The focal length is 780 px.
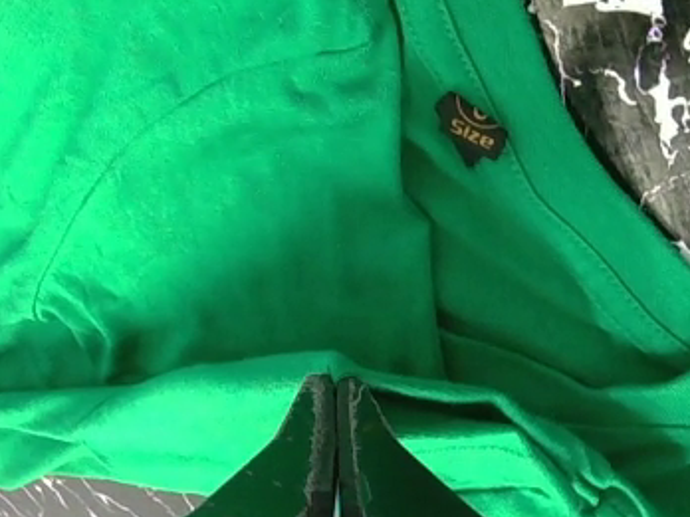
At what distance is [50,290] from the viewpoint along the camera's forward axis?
11.77 inches

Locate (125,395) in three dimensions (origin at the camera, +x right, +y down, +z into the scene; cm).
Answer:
(-8.7, 5.5, 30.7)

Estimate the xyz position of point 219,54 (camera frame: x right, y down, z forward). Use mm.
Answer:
(-31, -51, 196)

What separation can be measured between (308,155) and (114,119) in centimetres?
6.2

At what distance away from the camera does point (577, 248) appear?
18.9 cm

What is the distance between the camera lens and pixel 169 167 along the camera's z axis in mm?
230

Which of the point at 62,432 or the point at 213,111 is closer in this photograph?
the point at 213,111

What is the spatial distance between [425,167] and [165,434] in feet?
0.55

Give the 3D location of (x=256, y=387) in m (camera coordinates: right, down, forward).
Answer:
(-0.028, 0.041, 0.248)

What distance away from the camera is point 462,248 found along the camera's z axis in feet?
0.68

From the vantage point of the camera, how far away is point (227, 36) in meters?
0.19

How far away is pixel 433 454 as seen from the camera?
8.74 inches

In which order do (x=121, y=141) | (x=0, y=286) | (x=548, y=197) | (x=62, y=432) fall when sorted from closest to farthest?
(x=548, y=197) < (x=121, y=141) < (x=0, y=286) < (x=62, y=432)

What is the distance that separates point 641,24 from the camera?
6.21 inches

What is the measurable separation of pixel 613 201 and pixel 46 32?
6.52 inches

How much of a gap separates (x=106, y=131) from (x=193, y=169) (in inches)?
1.14

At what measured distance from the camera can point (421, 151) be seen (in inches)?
7.59

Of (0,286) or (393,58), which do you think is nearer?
(393,58)

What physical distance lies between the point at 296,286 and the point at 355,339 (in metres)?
0.03

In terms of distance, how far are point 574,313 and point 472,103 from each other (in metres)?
0.06

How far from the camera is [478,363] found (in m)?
0.23

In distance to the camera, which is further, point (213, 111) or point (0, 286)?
point (0, 286)

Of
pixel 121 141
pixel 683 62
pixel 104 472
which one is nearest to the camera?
pixel 683 62
